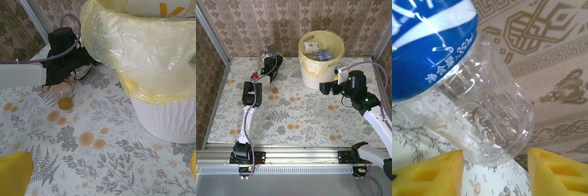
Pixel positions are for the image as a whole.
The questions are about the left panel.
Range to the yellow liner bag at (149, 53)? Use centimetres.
14.5
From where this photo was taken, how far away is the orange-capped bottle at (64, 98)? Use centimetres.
48.1
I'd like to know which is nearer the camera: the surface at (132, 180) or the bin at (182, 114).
bin at (182, 114)
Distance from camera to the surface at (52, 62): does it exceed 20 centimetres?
Yes
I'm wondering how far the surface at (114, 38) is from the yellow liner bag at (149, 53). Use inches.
1.5
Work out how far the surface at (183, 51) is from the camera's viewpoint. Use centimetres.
13.3
